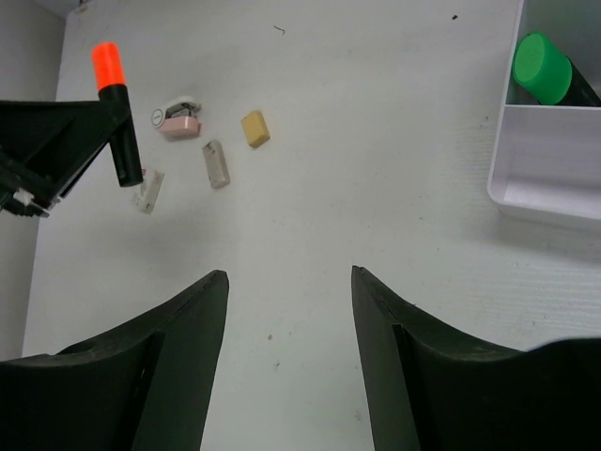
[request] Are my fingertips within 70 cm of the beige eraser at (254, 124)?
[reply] yes
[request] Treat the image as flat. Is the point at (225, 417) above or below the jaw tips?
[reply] below
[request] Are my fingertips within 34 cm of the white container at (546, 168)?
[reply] yes
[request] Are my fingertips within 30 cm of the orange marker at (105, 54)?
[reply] yes
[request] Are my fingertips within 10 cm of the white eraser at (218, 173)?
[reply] no
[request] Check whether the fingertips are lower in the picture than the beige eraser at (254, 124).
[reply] yes
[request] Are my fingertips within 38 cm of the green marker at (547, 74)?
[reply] yes
